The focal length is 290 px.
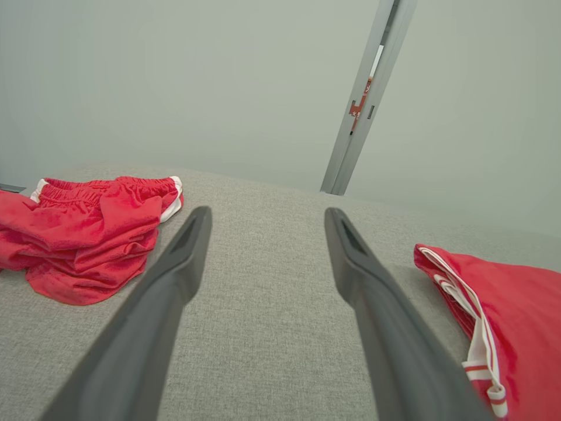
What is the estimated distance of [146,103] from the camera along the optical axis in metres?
0.697

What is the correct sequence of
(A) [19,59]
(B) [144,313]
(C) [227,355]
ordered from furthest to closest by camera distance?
(A) [19,59]
(C) [227,355]
(B) [144,313]

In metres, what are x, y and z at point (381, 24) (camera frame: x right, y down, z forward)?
(0.231, -0.425, 0.643)

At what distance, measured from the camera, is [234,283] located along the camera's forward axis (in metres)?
0.270

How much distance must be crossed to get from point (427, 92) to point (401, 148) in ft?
0.492

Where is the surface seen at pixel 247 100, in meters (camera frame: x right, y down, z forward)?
(-0.084, -0.279, 0.709)

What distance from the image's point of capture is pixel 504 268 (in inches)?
13.34

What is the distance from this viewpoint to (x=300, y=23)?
2.073ft

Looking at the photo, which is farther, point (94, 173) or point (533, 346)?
point (94, 173)

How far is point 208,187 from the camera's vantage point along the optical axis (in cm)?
42.7

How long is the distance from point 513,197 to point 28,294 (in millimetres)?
1131

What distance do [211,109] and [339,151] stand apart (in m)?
0.359

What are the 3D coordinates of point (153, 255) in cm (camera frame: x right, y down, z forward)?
(-12.6, 4.5, 27.5)

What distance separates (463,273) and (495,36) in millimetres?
670

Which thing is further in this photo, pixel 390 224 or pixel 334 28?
pixel 334 28

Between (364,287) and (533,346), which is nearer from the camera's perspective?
(364,287)

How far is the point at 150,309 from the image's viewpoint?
66 millimetres

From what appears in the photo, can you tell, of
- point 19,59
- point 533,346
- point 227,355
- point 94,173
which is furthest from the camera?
point 19,59

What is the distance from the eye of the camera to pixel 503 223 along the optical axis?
3.056ft

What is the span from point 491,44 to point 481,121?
18.5 centimetres

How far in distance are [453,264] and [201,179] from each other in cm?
35.7

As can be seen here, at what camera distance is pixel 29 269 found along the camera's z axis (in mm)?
224

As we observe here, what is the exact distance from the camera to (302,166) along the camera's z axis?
0.805 meters
